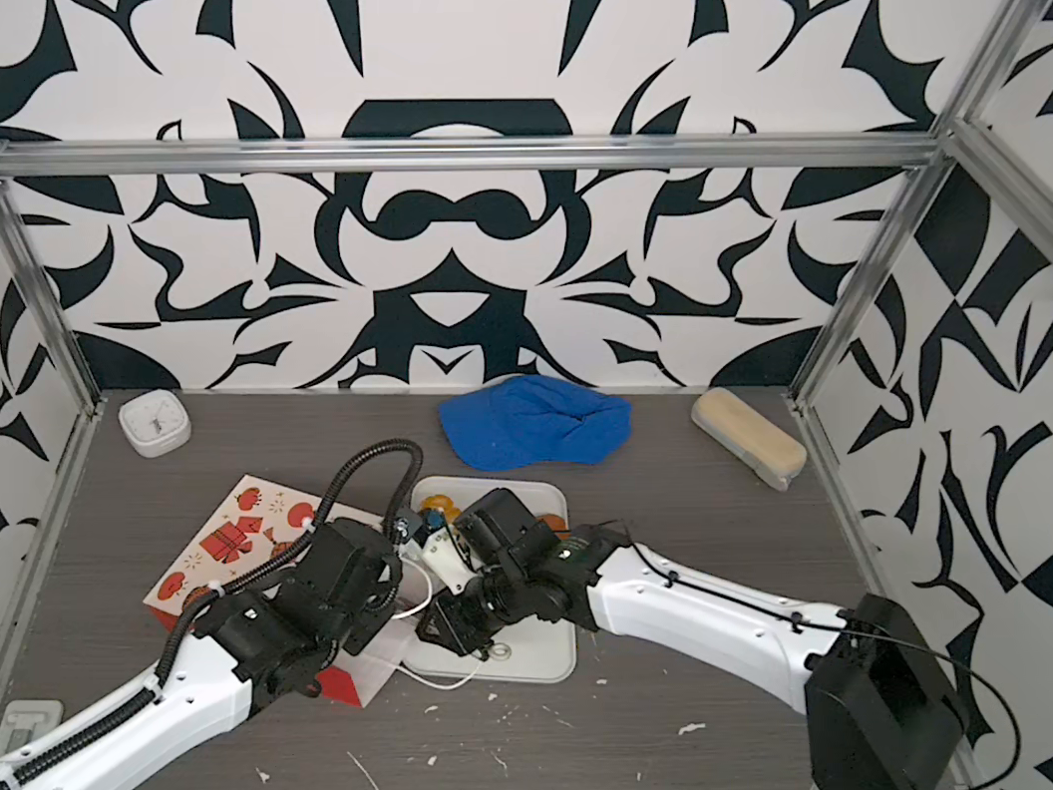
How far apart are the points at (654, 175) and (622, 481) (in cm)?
42.5
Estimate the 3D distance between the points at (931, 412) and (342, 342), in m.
0.82
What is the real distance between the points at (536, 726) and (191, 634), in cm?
49.5
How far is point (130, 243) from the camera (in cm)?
106.6
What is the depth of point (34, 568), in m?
1.09
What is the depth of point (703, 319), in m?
1.19
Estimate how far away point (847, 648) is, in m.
0.49
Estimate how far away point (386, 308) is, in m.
1.16
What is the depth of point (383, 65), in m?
0.89
